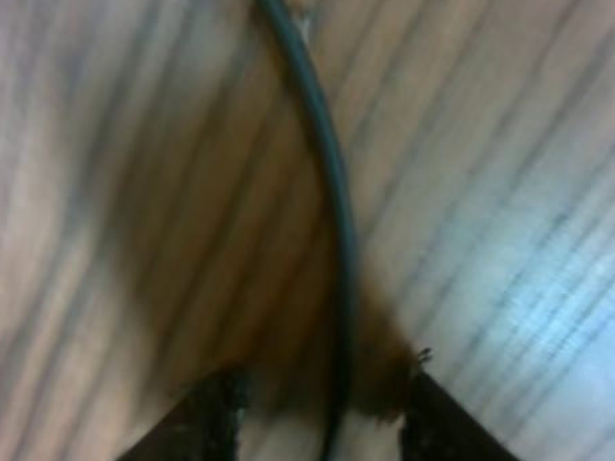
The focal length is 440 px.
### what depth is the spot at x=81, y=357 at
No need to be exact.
Close to 0.10 meters.

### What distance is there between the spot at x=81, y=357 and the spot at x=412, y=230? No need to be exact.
I'd say 0.08 meters.

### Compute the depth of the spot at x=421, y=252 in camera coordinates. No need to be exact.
The spot at x=421, y=252 sits about 0.09 meters away.

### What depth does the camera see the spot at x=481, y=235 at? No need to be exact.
Maybe 0.08 meters.

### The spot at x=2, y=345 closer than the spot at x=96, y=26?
No

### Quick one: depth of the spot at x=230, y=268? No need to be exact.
Roughly 0.09 meters.

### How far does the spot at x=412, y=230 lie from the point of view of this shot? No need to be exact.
0.08 meters or so.

